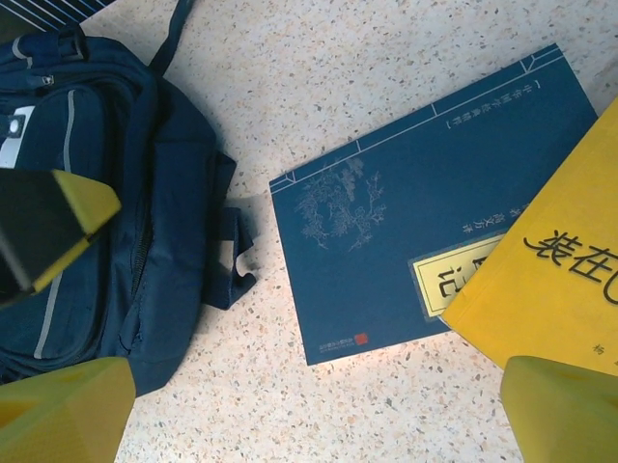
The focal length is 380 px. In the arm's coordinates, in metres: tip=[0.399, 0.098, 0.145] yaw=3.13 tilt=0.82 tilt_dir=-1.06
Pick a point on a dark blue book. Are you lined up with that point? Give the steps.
Dark blue book: at (389, 221)
Spot straight below the gripper: (431, 346)
Gap right in the image ≈ -0.016 m
Gap up in the image ≈ 0.071 m
Image right, in the arm's axes = (cos(yaw), sin(yaw)) = (cos(3.13), sin(3.13)) = (-1.000, 0.012)
Image up, in the arm's axes = (-sin(yaw), cos(yaw)) = (-0.012, -1.000)
Move = gap right × image right + gap up × image up = -0.016 × (-1.000, 0.012) + 0.071 × (-0.012, -1.000) = (0.015, -0.071) m
New position = tip + move = (0.399, 0.098) + (0.015, -0.071) = (0.414, 0.027) m
Distance to move = √(0.015² + (-0.071)²) = 0.073 m
Lined up (within 0.02 m)? 0.073 ≥ 0.02, so no
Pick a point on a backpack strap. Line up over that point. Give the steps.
Backpack strap: at (164, 57)
Spot straight below the gripper: (431, 346)
Gap right in the image ≈ -0.230 m
Gap up in the image ≈ 0.266 m
Image right, in the arm's axes = (cos(yaw), sin(yaw)) = (cos(3.13), sin(3.13)) = (-1.000, 0.012)
Image up, in the arm's axes = (-sin(yaw), cos(yaw)) = (-0.012, -1.000)
Move = gap right × image right + gap up × image up = -0.230 × (-1.000, 0.012) + 0.266 × (-0.012, -1.000) = (0.227, -0.269) m
New position = tip + move = (0.399, 0.098) + (0.227, -0.269) = (0.626, -0.171) m
Distance to move = √(0.227² + (-0.269)²) = 0.352 m
Lined up already (within 0.02 m)? 0.352 ≥ 0.02, so no
